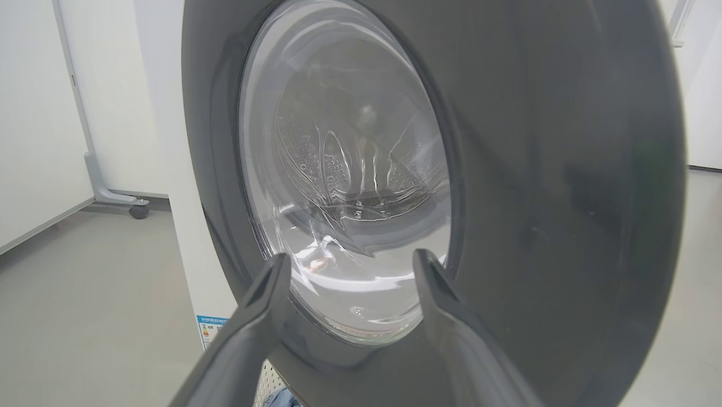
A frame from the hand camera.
From the camera's viewpoint, the farther of the point at (67, 290) and the point at (135, 160) is the point at (135, 160).
The point at (117, 372) appears at a camera distance of 0.55 m.
The image puts the point at (10, 310) at a depth of 0.64 m.
Seen from the camera, the point at (110, 230) lies at a depth of 0.99 m.
Comparing how far the point at (139, 85) and the point at (64, 342) are from the camera, the farther is the point at (139, 85).
